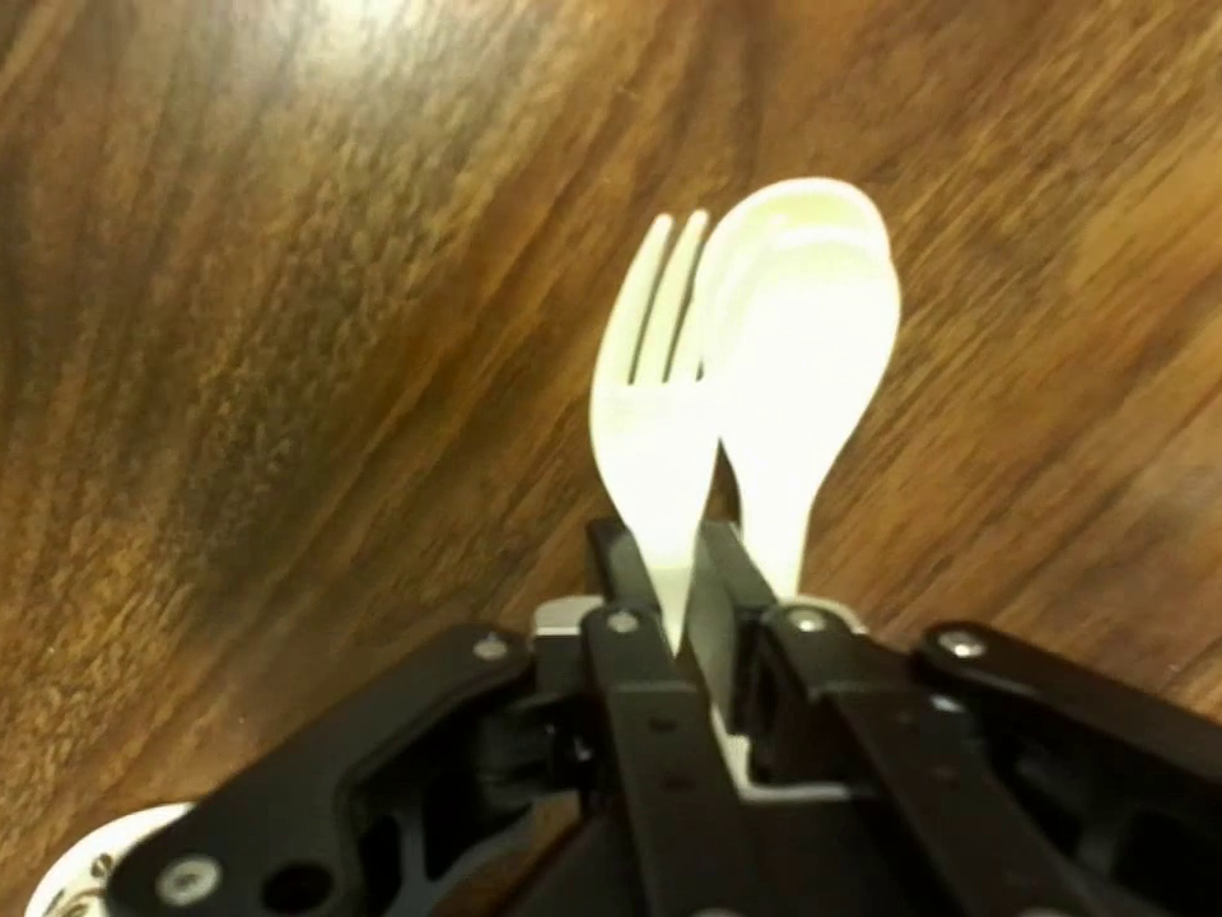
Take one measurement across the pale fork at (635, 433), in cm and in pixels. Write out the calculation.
Actual span ≈ 2.5 cm
Edge pixels: (591, 436), (717, 430)
Span in the image = √((717 − 591)² + (436 − 430)²) = 126 px
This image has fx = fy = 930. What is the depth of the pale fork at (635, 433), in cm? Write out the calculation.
Distance = focal length × actual span / span in the image = 930 × 2.5 / 126 = 18.5 cm
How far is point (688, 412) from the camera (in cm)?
17.9
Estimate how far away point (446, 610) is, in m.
0.21
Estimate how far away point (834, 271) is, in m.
0.18
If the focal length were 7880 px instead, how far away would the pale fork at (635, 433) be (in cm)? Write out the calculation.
Distance = focal length × actual span / span in the image = 7880 × 2.5 / 126 = 156.3 cm
